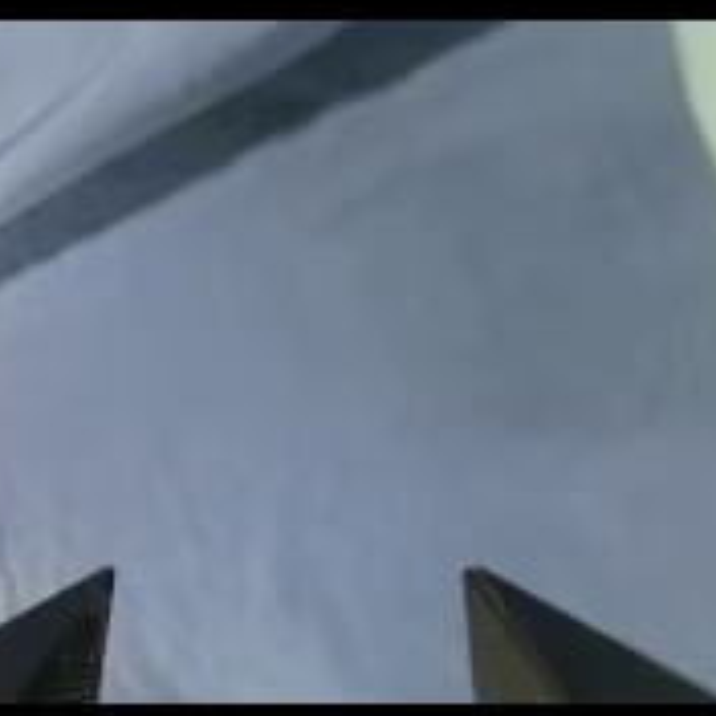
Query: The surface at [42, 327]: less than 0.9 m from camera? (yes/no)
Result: Yes.
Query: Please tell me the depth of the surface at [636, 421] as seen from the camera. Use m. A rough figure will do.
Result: 0.22
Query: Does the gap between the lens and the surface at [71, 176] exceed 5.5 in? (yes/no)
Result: Yes.
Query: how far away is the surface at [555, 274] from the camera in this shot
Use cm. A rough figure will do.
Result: 22
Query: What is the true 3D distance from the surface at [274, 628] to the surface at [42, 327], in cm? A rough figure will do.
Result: 15
